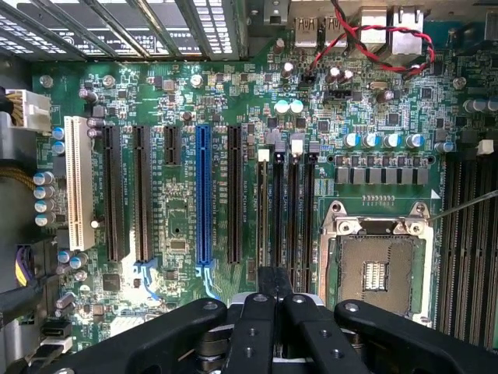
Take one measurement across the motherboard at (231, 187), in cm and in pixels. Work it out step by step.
Physical span ≈ 27.0 cm
Endpoints: (51, 197), (447, 177)
Span in the image = √((447 - 51)² + (197 - 177)²) = 397 px
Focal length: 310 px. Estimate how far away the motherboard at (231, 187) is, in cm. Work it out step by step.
Depth = focal length × physical span / span in the image = 310 × 27.0 / 397 = 21.1 cm
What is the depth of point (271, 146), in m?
0.200
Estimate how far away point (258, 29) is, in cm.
18.6
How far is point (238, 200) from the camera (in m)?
0.204
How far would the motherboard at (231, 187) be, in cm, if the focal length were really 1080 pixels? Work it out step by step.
Depth = focal length × physical span / span in the image = 1080 × 27.0 / 397 = 73.5 cm
